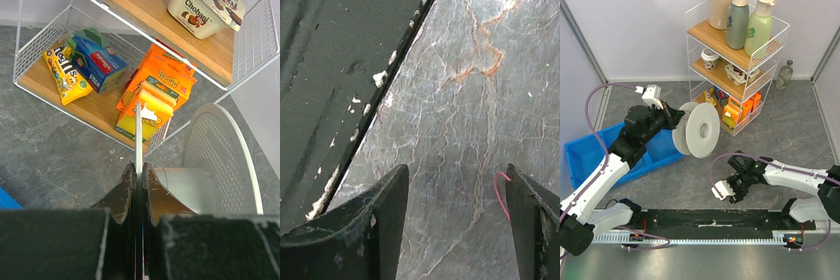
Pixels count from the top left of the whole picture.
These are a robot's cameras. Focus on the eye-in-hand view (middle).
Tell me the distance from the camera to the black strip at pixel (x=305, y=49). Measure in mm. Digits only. 152
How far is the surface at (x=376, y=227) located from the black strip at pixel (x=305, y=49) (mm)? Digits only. 100
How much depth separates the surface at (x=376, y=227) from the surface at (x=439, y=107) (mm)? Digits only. 63
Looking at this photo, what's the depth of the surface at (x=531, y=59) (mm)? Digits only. 145
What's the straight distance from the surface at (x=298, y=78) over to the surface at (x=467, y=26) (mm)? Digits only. 86
